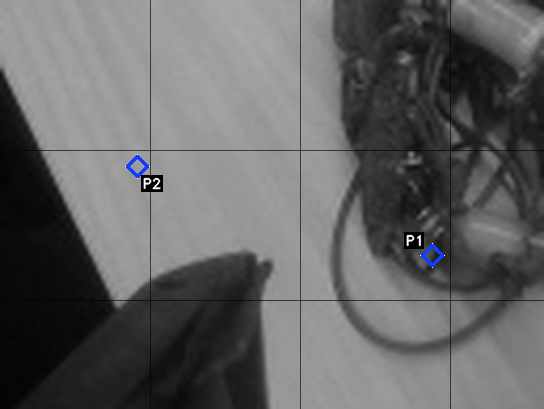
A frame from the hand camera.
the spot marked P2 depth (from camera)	6.6 inches
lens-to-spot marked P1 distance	5.8 inches
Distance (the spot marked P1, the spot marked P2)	2.1 inches
